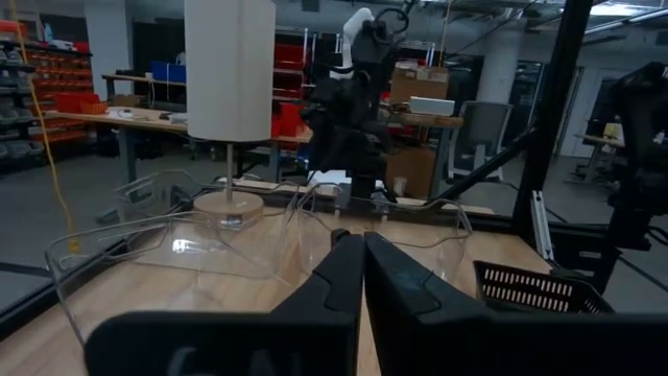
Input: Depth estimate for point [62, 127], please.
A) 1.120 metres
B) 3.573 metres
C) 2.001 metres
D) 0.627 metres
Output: B)
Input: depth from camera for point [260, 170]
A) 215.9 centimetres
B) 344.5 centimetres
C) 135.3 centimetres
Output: B)
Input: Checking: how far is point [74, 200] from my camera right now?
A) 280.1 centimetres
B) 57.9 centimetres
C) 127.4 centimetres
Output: A)
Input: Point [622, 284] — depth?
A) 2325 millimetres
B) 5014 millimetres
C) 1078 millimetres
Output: A)
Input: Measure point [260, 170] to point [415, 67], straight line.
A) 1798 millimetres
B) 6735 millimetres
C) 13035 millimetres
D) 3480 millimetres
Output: A)
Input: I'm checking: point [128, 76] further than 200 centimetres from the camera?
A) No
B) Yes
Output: B)
